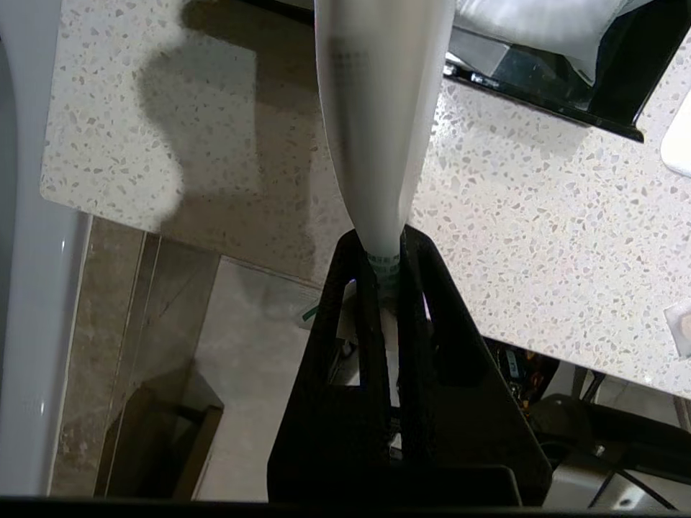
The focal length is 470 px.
Prompt: What's the distance from my viewpoint to point 227,142? [cm]
Response: roughly 25.3 cm

Prompt: How far back from the lens is point 111,60? [cm]
Response: roughly 24.0 cm

Prompt: does point 489,326 sit further than 10 cm away from the lens
Response: yes

Prompt: how far apart point 111,60 and point 489,326
[cm]
Response: roughly 25.8 cm

